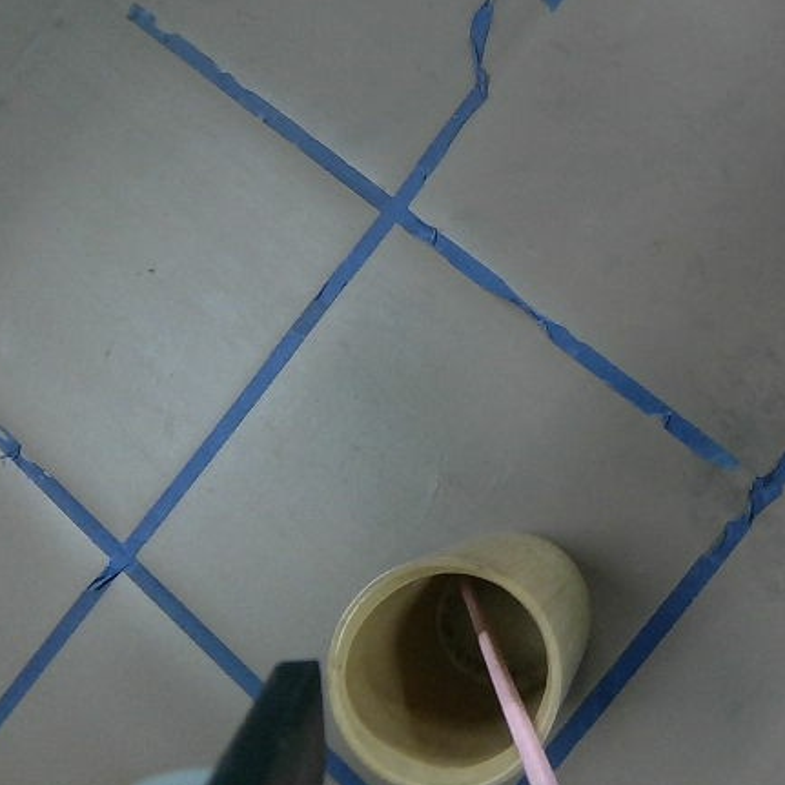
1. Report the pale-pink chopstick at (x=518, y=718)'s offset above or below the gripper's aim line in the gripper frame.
7.2 centimetres down
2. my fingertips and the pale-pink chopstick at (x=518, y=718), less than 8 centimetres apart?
no
